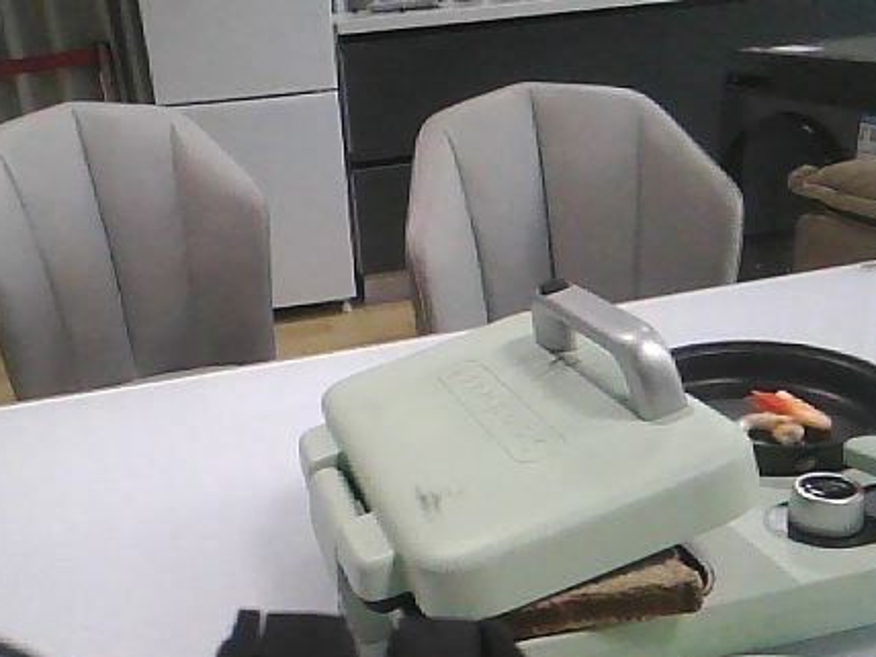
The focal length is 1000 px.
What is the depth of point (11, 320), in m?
1.583
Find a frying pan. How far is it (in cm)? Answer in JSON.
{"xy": [866, 400], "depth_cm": 62.0}
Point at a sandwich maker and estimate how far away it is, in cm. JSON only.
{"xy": [502, 465], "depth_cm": 47.9}
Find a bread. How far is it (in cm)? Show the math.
Position in the image: (662, 584)
Opposite edges: (523, 606), (707, 576)
Apparent size = √((707 - 523)² + (606 - 576)²) = 186 px
Actual size ≈ 8.1 cm
Depth = focal length · actual size / apparent size = 1000 · 8.1 / 186 = 43.5 cm
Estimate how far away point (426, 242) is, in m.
1.359
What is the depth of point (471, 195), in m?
1.432
